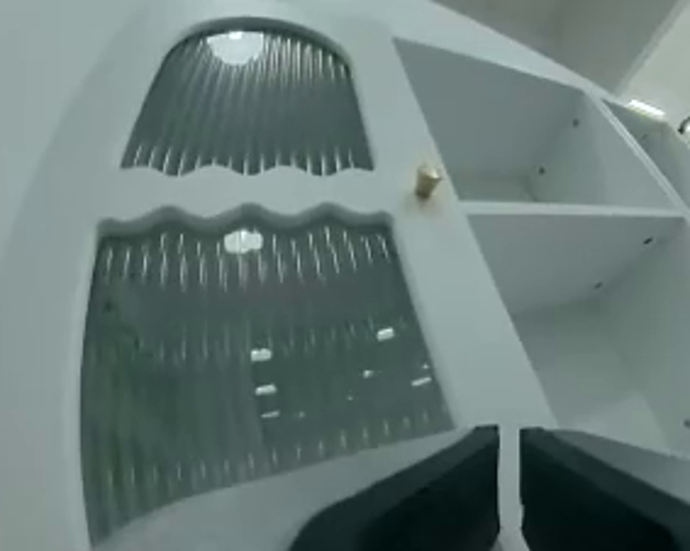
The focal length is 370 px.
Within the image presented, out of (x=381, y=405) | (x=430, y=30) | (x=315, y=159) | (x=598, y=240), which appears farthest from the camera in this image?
(x=430, y=30)

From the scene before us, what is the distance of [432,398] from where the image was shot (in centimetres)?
19.6

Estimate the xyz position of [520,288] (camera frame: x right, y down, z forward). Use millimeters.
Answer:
(220, 20, 437)

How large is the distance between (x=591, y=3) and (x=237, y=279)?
18.380 ft

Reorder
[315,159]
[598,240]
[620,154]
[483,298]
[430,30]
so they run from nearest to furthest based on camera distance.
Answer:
[483,298] < [315,159] < [598,240] < [620,154] < [430,30]

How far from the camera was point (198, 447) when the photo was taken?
0.586ft

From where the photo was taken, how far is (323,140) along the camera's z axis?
11.65 inches

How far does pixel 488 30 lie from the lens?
4.466 feet

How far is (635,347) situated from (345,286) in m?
0.53

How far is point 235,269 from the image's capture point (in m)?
0.23

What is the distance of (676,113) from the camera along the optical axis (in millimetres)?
3542

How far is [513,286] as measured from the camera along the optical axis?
0.43 metres

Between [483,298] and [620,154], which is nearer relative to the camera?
[483,298]

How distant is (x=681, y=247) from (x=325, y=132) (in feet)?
1.61

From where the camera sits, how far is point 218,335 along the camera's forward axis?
0.685 feet

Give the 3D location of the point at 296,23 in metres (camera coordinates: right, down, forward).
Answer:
(-0.077, -0.281, 0.395)

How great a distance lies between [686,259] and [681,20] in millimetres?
5111

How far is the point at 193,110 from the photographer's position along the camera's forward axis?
29.4cm

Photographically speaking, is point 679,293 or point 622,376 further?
point 622,376

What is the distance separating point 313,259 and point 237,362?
74 millimetres

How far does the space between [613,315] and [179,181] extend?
619 mm

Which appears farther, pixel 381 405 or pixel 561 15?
pixel 561 15

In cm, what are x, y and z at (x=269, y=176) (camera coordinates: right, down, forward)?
(-5.3, -6.5, 26.1)
